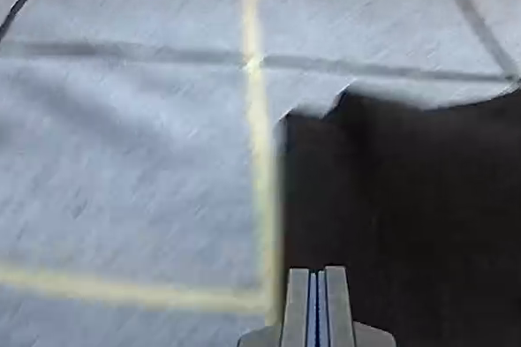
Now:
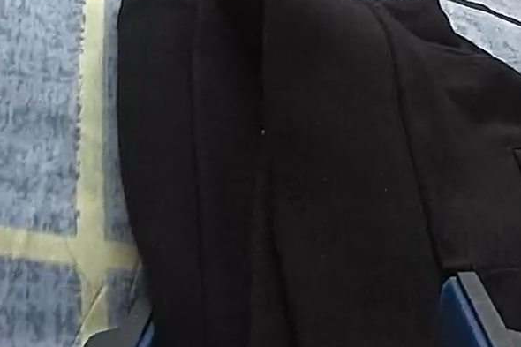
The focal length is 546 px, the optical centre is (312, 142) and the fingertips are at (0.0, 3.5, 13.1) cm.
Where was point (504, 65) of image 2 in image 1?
out of view
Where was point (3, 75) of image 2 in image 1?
[208, 200]
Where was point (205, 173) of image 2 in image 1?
[348, 243]
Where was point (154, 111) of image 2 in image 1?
[311, 210]
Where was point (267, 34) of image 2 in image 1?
[379, 149]
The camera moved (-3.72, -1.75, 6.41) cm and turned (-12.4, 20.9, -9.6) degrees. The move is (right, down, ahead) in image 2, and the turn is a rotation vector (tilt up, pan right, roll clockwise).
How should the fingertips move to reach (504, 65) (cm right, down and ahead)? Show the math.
In image 1: out of view, so can't triangulate
Depth by eye ≈ 22.4 cm
Right of the camera ≈ 8.3 cm
Down from the camera ≈ -3.3 cm
From the fingertips = (right, down, depth) − fingertips = (8.3, -3.3, 22.4) − (0.0, 3.5, 13.1) = (8.3, -6.8, 9.3) cm
Is that point where the fingertips would close? no
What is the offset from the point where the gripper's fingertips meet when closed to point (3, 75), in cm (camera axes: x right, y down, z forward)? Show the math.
In image 1: (208, 200)
Lens distortion: too large to triangulate
Depth by eye ≈ 12.9 cm
Right of the camera ≈ -8.3 cm
Down from the camera ≈ -1.8 cm
From the fingertips = (right, down, depth) − fingertips = (-8.3, -1.8, 12.9) − (0.0, 3.5, 13.1) = (-8.3, -5.3, -0.2) cm
Is that point where the fingertips would close? no
